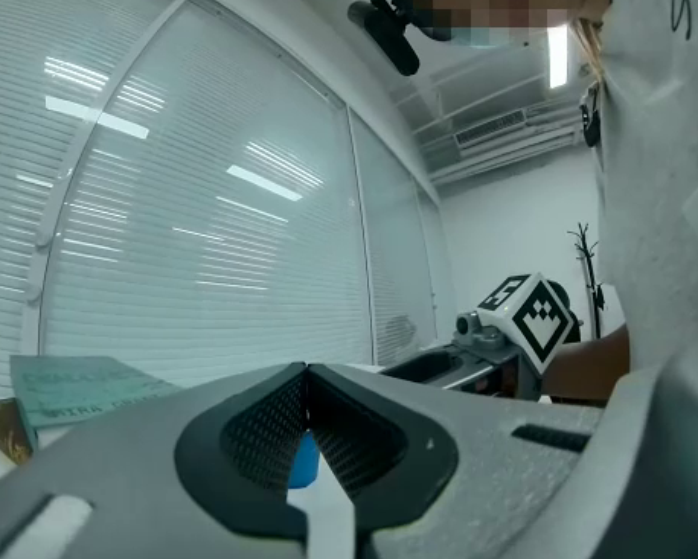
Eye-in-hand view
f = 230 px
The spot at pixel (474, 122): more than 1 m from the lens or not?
yep
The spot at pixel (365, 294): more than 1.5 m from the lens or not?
nope
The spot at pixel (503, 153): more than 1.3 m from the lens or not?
yep
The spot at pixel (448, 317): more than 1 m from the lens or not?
yep
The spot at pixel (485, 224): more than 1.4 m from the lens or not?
yep
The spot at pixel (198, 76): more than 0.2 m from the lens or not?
yep
